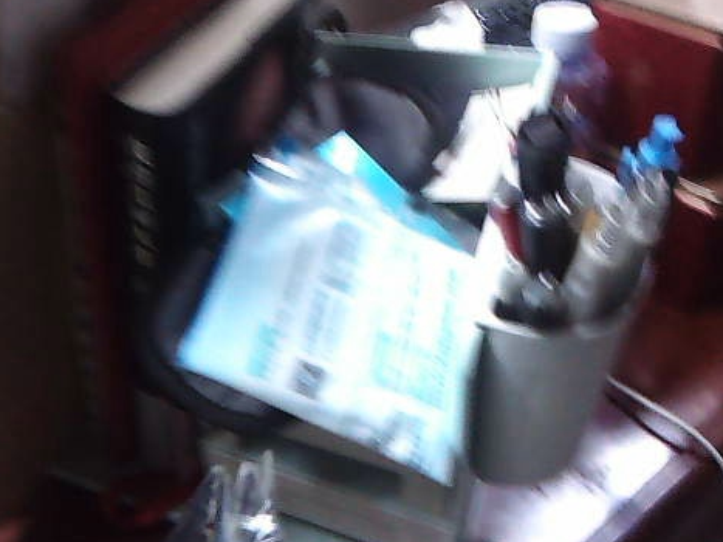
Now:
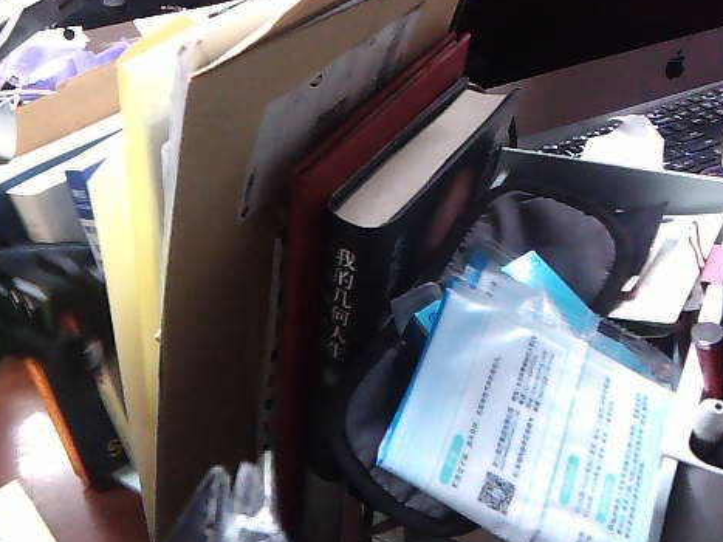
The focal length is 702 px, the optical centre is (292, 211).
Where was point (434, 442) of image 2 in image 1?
[244, 336]
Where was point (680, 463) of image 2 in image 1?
[484, 329]
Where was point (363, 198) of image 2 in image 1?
[153, 84]
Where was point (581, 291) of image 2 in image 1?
[395, 172]
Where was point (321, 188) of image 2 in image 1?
[101, 72]
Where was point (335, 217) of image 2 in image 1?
[121, 105]
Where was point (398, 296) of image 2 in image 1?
[203, 190]
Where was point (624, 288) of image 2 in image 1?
[436, 165]
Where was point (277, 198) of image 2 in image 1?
[50, 87]
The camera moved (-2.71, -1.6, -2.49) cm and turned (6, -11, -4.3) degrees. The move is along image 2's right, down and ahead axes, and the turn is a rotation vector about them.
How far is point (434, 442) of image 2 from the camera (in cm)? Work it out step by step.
In image 1: (244, 336)
Lens distortion: small
Without the rotation = (244, 336) rotated by (-6, 11, 4.3) degrees = (367, 415)
Disparity in x = 367 - 434 = -67 px
Pixels from centre = 367 - 292 = 75 px
Depth = (focal length * move right - pixels from centre * move ahead) / disparity = (702 * (-2.71) - 75 * (-2.49)) / (-67) = (-1902.42 - (-186.75)) / (-67) = -1715.67 / (-67) = 25.6 cm
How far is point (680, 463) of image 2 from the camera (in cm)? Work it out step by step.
In image 1: (484, 329)
Lens distortion: small
Without the rotation = (484, 329) rotated by (-6, 11, 4.3) degrees = (633, 440)
Disparity in x = 633 - 680 = -47 px
Pixels from centre = 633 - 292 = 341 px
Depth = (focal length * move right - pixels from centre * move ahead) / disparity = (702 * (-2.71) - 341 * (-2.49)) / (-47) = (-1902.42 - (-849.09)) / (-47) = -1053.33 / (-47) = 22.4 cm
